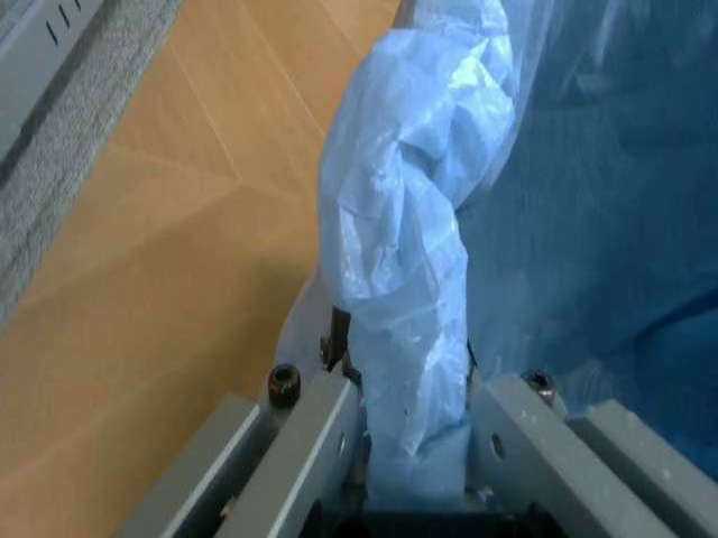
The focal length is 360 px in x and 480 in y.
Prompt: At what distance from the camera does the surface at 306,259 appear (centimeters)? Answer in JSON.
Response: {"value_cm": 50.2}

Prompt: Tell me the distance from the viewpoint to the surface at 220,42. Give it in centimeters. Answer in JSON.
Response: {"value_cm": 62.9}

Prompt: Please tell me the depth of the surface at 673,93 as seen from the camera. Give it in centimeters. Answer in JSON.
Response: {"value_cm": 15.9}

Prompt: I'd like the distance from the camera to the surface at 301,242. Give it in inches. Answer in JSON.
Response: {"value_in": 20.1}

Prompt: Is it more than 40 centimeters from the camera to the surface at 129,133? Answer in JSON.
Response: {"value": true}

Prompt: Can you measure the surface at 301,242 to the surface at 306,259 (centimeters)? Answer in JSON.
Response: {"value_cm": 2.2}

